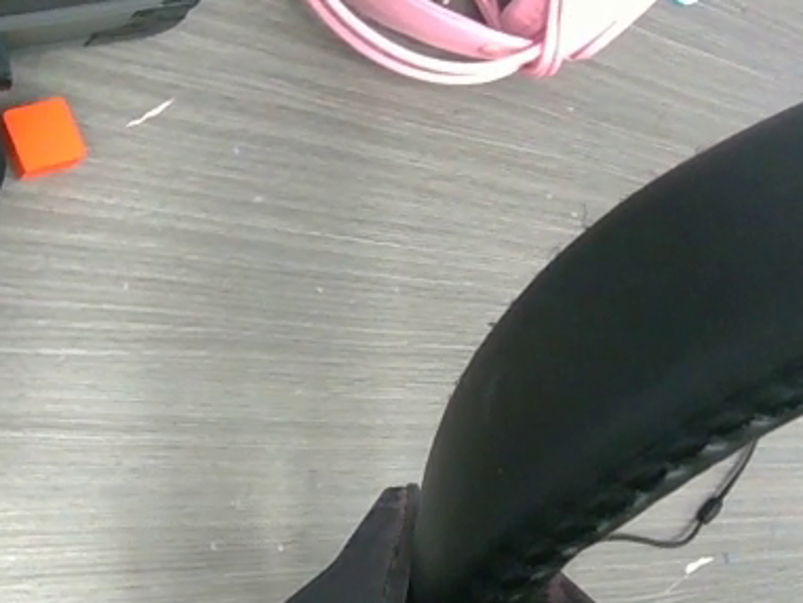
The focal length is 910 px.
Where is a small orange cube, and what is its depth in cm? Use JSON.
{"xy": [47, 148], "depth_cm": 36.9}
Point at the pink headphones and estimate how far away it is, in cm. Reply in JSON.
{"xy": [580, 5], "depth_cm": 45.3}
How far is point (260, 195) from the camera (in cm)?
44.6
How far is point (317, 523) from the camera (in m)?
0.468
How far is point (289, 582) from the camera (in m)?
0.460
